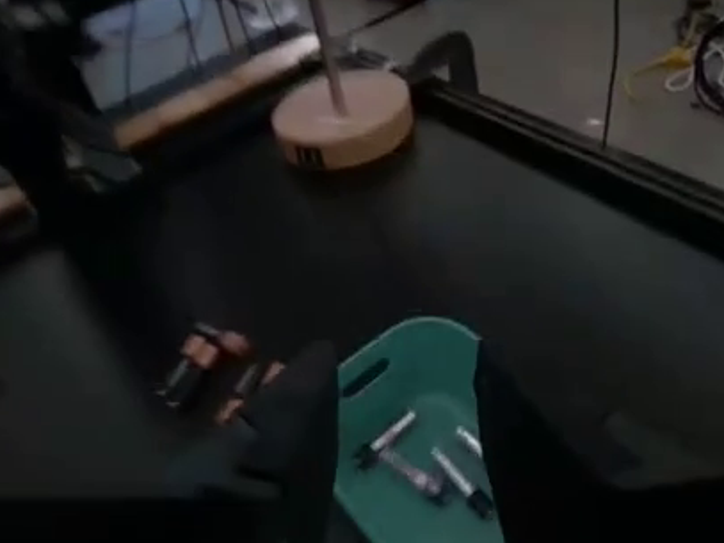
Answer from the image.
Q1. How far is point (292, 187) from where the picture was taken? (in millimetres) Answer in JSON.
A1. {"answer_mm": 540}

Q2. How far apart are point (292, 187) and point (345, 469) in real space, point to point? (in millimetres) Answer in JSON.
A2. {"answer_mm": 292}

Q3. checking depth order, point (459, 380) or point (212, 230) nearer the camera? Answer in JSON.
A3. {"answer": "point (459, 380)"}

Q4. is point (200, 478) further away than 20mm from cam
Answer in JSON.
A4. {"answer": true}

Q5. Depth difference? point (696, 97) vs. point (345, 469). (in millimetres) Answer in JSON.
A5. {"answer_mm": 1577}

